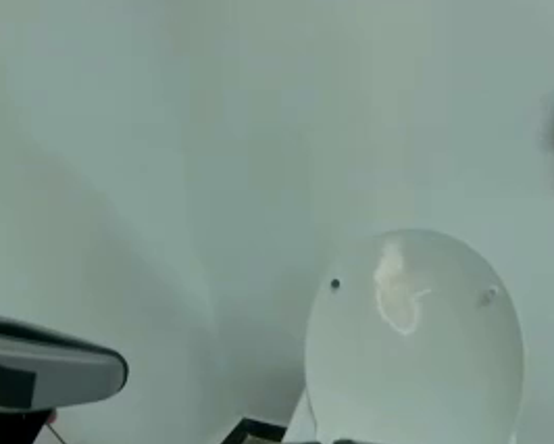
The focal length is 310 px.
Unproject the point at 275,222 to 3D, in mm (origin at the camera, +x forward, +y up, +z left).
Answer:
(867, 1, 3)

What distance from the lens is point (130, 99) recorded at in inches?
31.75

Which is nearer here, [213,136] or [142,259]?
[142,259]

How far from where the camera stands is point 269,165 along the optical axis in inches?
33.53

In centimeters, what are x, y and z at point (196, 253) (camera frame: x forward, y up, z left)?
(99.6, -9.4, 25.5)

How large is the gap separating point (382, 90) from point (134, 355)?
88.7 cm

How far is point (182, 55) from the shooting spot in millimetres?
951

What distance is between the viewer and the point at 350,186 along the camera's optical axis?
753 mm

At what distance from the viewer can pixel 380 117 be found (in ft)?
2.290

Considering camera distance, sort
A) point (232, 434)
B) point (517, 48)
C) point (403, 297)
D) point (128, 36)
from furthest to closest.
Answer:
point (232, 434) → point (128, 36) → point (517, 48) → point (403, 297)

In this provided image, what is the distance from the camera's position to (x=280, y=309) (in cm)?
90.3

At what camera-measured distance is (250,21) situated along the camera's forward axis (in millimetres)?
823

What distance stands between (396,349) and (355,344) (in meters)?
0.073

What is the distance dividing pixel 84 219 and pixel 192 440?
2.431ft

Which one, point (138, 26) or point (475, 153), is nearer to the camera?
point (475, 153)

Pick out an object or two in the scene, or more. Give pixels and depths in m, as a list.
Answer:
- raised lid (413,351): 0.427 m

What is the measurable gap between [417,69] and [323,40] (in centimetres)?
23.7

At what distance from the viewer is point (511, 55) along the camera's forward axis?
0.541m
